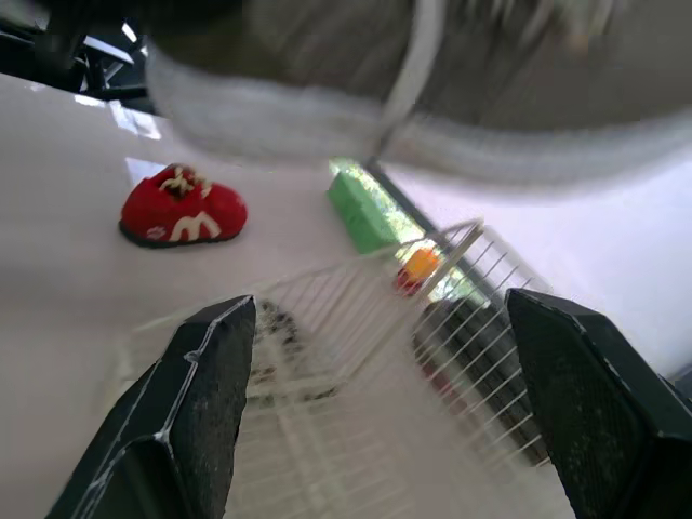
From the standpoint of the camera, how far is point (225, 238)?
46.2cm

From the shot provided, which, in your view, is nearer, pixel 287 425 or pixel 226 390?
pixel 226 390

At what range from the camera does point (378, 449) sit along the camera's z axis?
0.381m

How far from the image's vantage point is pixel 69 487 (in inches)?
2.19

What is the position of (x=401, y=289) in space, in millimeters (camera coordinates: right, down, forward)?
(76, 37, 572)

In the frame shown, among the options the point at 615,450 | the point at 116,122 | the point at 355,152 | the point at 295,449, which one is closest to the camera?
the point at 615,450

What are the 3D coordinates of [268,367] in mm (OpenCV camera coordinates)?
(-61, 84, 336)

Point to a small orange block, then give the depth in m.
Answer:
(421,263), 0.539 m

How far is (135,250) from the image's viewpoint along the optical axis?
424mm

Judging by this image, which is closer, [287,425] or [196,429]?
[196,429]

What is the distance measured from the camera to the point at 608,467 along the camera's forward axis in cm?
6.5

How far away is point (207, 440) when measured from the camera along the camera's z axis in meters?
0.071

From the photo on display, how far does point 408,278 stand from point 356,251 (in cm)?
12.6

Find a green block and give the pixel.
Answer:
(363, 212)

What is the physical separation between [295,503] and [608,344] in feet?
0.991

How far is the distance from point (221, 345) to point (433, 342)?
0.438 m

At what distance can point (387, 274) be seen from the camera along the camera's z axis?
0.618 meters

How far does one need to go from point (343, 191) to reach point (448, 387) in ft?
1.174

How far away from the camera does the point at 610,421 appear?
64mm
